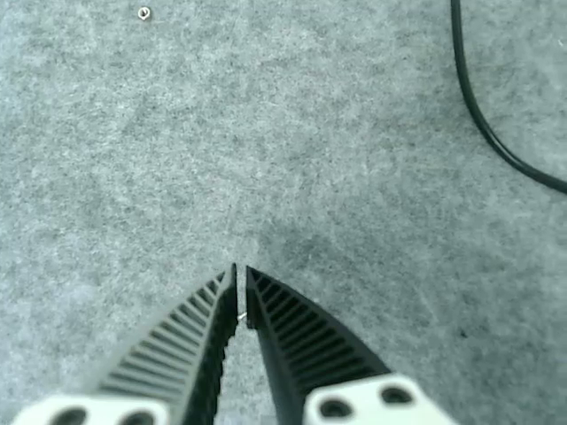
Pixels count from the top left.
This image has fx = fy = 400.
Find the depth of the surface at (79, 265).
0.182 meters.

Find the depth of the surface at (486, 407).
0.165 meters.

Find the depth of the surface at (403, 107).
0.170 meters.

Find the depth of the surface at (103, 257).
0.181 meters.

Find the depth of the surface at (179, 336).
0.089 meters.

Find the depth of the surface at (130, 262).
0.180 meters.

